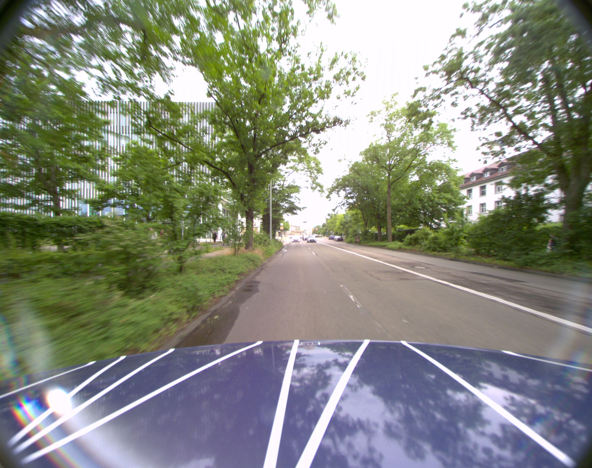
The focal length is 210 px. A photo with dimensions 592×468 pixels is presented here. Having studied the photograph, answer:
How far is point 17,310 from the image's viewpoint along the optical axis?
9.19 ft

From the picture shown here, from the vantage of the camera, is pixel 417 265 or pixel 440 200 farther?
pixel 440 200

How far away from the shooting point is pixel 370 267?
9.69 m

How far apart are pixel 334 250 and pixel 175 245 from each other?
15169 millimetres

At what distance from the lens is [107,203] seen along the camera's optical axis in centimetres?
1698

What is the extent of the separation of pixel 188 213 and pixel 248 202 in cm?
571

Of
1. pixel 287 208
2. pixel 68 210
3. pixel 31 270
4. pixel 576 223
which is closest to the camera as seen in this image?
pixel 31 270

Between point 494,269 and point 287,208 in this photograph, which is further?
point 287,208

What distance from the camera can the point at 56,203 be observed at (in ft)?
38.7

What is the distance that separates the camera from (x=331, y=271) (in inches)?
342

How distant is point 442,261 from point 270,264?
33.1ft

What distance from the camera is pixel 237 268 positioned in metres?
7.82

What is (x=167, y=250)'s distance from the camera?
18.6 feet

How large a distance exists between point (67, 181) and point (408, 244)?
2754 centimetres

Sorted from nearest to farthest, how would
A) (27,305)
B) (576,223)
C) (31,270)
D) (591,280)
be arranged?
1. (27,305)
2. (31,270)
3. (591,280)
4. (576,223)

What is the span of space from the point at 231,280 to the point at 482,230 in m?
15.1

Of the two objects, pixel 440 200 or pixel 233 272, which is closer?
pixel 233 272

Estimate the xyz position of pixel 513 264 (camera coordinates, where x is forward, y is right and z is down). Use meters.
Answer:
(10.36, 10.79, 1.40)

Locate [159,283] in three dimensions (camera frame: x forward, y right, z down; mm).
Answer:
(4680, -3092, 1059)

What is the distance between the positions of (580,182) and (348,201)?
85.7ft

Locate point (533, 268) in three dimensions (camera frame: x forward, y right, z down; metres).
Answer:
(9.37, 10.66, 1.44)

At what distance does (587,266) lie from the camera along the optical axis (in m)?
7.84

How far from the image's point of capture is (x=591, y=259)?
25.9 feet
